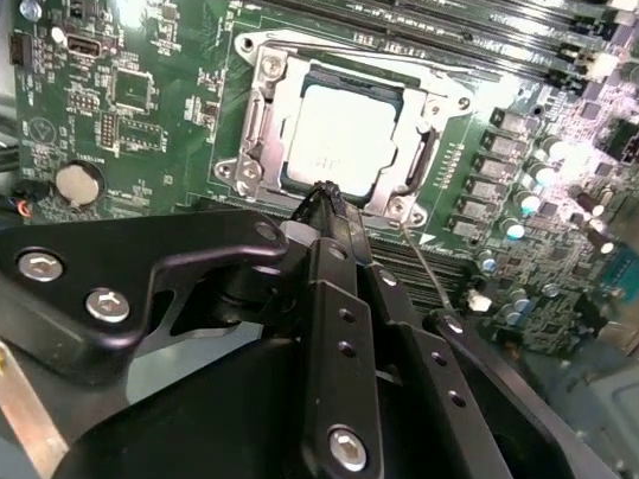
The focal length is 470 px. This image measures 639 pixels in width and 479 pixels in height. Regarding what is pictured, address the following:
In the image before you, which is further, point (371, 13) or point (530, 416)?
point (371, 13)

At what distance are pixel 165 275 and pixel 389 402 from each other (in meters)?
0.05

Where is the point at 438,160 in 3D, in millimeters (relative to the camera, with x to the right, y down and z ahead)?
(54, -36, 217)

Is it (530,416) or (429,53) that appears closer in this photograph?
(530,416)

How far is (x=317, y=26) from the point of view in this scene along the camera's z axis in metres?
0.19

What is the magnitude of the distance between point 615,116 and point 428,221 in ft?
0.30

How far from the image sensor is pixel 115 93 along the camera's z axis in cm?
20.2

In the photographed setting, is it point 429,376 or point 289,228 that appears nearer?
point 429,376

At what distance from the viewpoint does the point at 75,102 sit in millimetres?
204

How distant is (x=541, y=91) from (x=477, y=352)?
13.8cm

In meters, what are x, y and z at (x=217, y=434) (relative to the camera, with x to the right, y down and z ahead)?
(-0.015, 0.028, 0.066)

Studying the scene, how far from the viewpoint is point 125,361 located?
2.84 inches

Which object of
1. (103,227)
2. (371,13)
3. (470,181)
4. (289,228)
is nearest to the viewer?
(103,227)

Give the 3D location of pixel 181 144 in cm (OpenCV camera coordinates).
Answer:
(-6.3, -4.4, 21.3)

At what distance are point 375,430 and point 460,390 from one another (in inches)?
1.09

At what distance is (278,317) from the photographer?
0.11 meters

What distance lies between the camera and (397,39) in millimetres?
191

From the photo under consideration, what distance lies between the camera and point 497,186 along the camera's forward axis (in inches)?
8.74

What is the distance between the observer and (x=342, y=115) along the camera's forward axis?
19.9cm

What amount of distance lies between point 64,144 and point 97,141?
0.02m

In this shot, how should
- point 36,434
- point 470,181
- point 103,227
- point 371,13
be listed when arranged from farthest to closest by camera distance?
point 470,181 → point 371,13 → point 103,227 → point 36,434

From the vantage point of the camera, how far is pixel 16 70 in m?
0.20

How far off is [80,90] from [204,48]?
6.0cm
